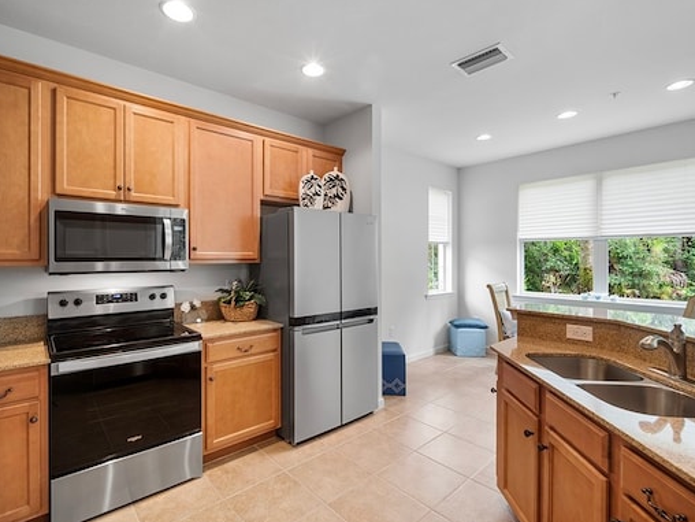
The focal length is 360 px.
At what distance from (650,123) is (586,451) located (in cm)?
423

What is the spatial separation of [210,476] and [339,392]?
3.71 ft

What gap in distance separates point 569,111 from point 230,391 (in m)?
4.01

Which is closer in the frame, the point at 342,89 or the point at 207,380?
the point at 207,380

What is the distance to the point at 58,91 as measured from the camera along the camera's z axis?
78.5 inches

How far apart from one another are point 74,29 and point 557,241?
5438mm

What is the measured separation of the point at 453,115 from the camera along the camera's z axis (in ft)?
12.2

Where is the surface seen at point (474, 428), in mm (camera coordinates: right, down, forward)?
(1053, 1413, 3093)

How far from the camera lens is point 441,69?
2773mm

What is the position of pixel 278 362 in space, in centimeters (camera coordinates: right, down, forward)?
(-55, 79, 274)

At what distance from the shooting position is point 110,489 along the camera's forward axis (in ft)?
6.25

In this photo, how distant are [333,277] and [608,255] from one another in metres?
3.66

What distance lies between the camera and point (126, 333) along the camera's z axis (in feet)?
7.26

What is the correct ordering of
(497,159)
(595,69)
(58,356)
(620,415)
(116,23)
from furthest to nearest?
(497,159), (595,69), (116,23), (58,356), (620,415)

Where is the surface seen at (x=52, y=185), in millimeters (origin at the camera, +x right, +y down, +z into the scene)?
(-1742, -442, 1993)

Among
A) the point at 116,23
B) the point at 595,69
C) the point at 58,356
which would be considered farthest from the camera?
the point at 595,69

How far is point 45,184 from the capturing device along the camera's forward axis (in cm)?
197

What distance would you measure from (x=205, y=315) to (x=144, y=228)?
36.3 inches

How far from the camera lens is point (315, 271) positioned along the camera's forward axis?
9.17ft

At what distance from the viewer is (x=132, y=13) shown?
1983 mm

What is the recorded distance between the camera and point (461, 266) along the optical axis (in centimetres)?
587

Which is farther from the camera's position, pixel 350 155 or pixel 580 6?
pixel 350 155

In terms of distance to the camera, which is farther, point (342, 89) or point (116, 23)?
point (342, 89)
